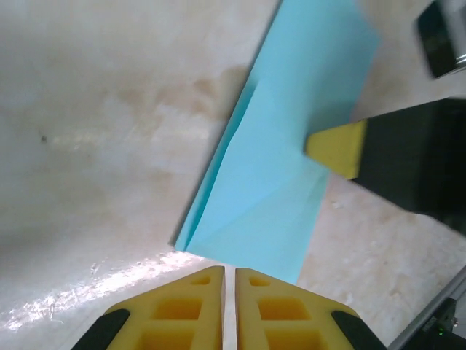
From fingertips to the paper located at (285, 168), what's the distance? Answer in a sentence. Right now, the paper located at (285, 168) is 4.0 in from the gripper tips.
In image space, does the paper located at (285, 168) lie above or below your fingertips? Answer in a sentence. In the picture, the paper located at (285, 168) is above the fingertips.
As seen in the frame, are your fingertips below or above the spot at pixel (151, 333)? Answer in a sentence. The fingertips appear above the spot at pixel (151, 333) in the frame.
